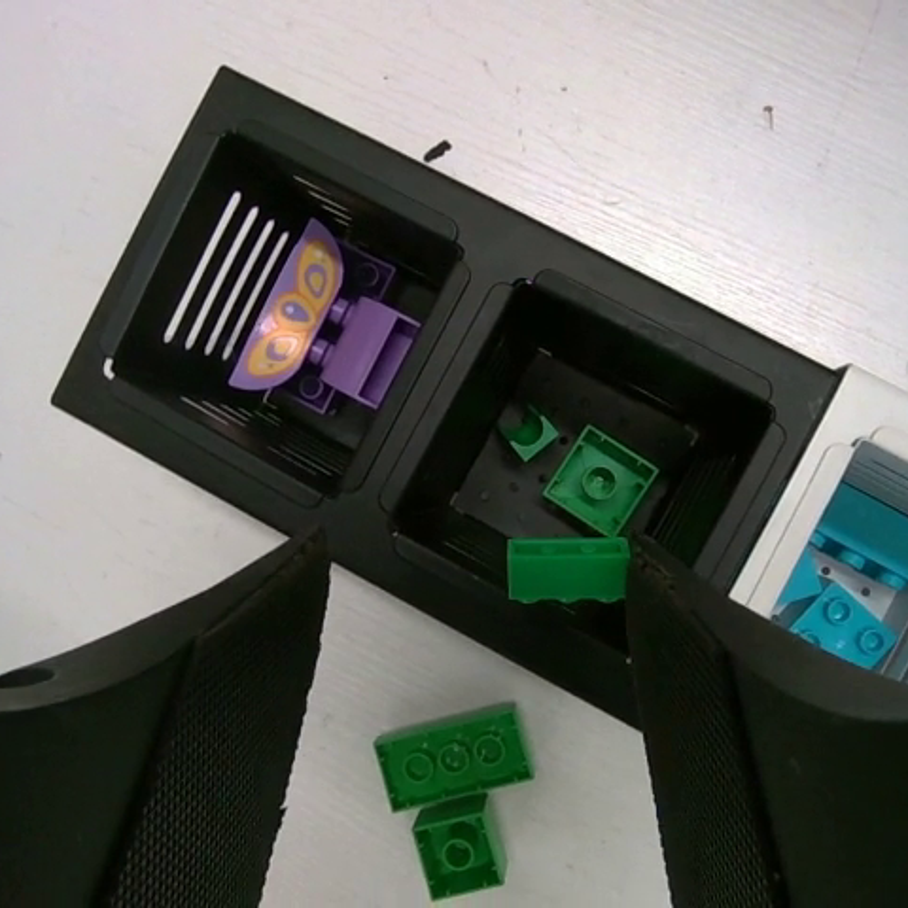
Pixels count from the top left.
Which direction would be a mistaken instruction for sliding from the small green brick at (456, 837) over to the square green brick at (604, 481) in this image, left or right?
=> left
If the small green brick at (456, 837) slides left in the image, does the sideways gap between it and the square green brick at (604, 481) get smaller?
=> no
